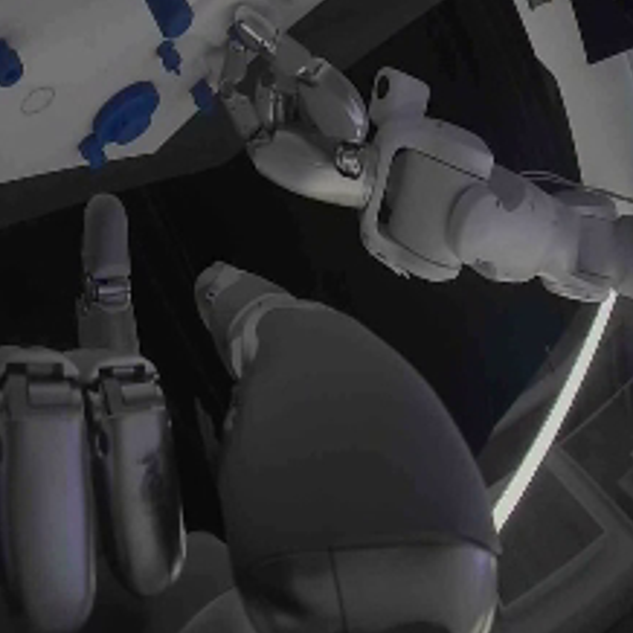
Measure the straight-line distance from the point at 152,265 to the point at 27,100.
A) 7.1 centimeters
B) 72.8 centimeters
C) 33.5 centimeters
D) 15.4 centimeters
B) 72.8 centimeters
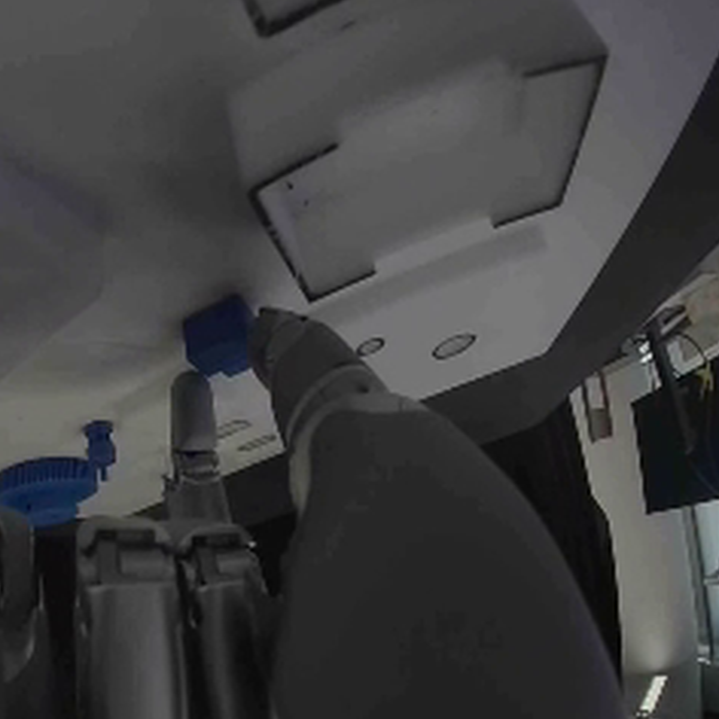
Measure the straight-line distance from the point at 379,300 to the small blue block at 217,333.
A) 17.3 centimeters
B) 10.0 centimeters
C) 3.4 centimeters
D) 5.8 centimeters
D) 5.8 centimeters
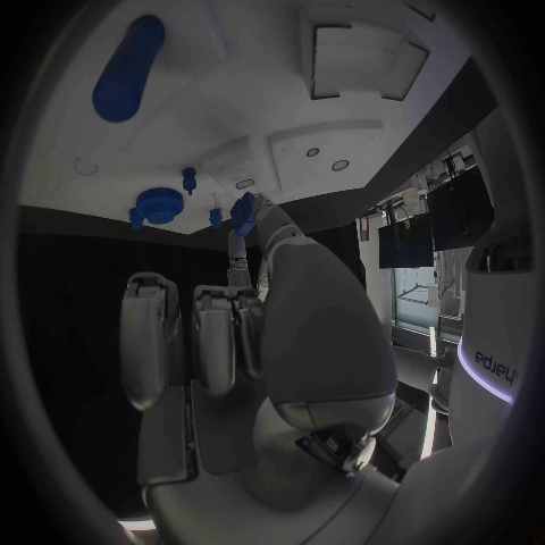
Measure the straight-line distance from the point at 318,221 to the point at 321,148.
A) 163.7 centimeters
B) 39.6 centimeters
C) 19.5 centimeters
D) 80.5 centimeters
B) 39.6 centimeters
